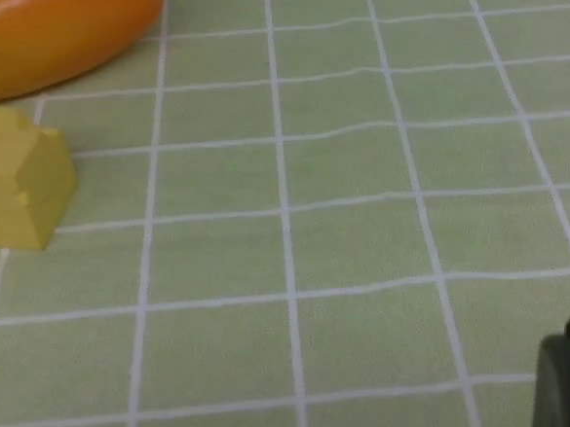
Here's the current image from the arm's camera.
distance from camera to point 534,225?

approximately 290 mm

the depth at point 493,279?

approximately 275 mm

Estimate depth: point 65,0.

approximately 335 mm

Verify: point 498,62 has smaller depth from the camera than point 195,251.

no

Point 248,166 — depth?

approximately 319 mm

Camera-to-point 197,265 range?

approximately 287 mm

